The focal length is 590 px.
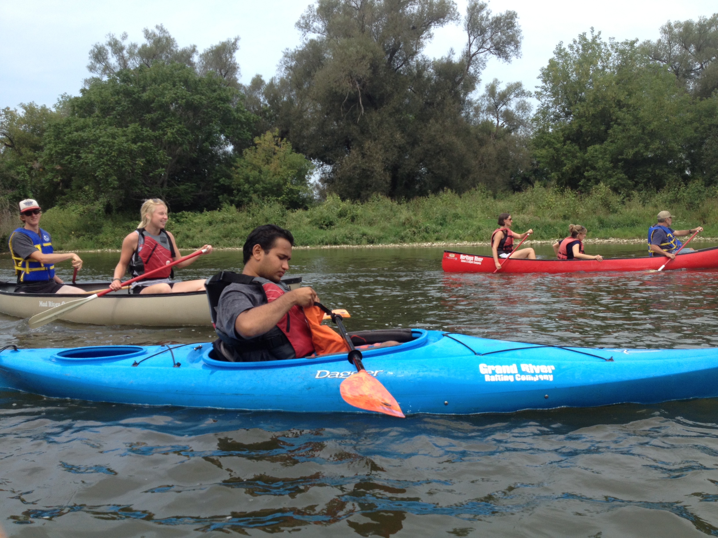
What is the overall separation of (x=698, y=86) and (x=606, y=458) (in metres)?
34.9

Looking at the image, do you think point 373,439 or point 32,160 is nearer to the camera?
point 373,439

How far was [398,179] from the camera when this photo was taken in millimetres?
30484

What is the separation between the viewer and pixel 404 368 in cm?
356

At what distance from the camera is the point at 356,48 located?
90.1ft

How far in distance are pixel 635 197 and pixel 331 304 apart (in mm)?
20516

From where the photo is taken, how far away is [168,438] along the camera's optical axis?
10.9 ft

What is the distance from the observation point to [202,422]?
355cm

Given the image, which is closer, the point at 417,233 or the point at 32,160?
the point at 417,233

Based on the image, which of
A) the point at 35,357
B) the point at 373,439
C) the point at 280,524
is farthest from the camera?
the point at 35,357

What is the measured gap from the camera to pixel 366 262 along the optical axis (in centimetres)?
1447

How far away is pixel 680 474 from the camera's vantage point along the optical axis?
2674 mm

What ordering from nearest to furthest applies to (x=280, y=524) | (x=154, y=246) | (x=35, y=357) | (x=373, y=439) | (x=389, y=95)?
1. (x=280, y=524)
2. (x=373, y=439)
3. (x=35, y=357)
4. (x=154, y=246)
5. (x=389, y=95)

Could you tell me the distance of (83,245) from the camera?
2564 cm

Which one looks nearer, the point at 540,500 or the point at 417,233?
the point at 540,500

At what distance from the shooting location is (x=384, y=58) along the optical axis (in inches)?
1124

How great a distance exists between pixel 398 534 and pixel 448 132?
28600mm

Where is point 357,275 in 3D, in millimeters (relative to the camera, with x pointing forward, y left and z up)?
(11461, 28, -117)

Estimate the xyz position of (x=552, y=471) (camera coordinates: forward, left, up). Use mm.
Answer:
(2760, -903, -943)

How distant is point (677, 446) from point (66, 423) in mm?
3461

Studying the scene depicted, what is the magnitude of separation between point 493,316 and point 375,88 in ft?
80.3

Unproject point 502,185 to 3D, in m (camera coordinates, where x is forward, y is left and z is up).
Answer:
(32.41, -7.85, 4.56)

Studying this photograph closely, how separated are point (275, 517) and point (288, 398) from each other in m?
1.19
